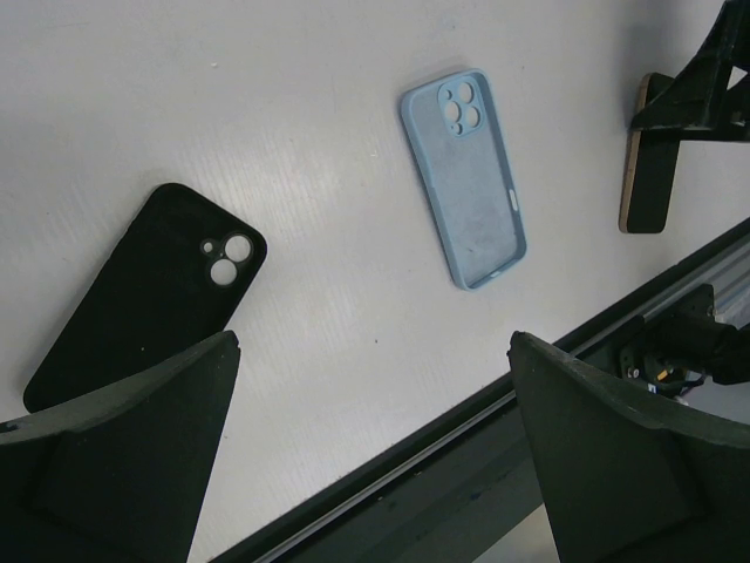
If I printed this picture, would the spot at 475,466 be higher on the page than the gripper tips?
no

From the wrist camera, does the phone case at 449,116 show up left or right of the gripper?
right

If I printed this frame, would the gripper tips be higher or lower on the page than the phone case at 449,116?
lower

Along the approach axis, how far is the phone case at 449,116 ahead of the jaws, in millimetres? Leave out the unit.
250

